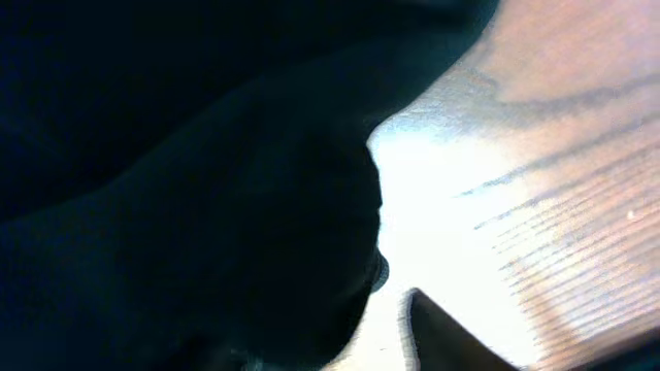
1. Report the point-to-point distance between point (580, 25) and point (183, 182). (Unit: cm) Tell me briefly.
Just about 11.7 cm.
2. If you stretched a string from point (554, 47) straight to point (64, 342), how long would it be (cm)? Answer in a sentence.
It's about 17.4 cm.
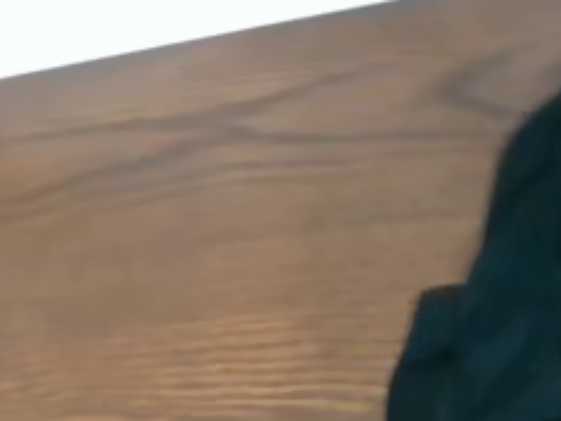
3. Report the point-to-point distance between point (117, 300) and point (469, 250). (Unit: cm) Tell me briefly.
Just about 29.7 cm.
4. If you stretched a string from point (386, 355) straight to point (338, 5), how long would it be (cm)? Answer in a sentence.
It's about 31.8 cm.
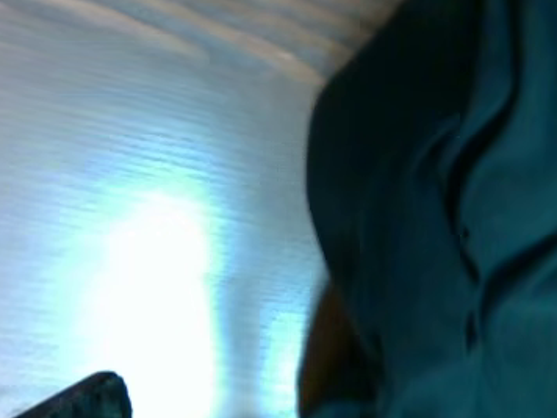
5. Report the point-to-point distance between point (252, 415) and point (507, 55). (Unit: cm) Tell me briefly.
Just about 24.3 cm.
6. If you stretched a string from point (449, 32) straight to point (341, 279), how long would it be (cm)? Answer in a sentence.
It's about 12.9 cm.
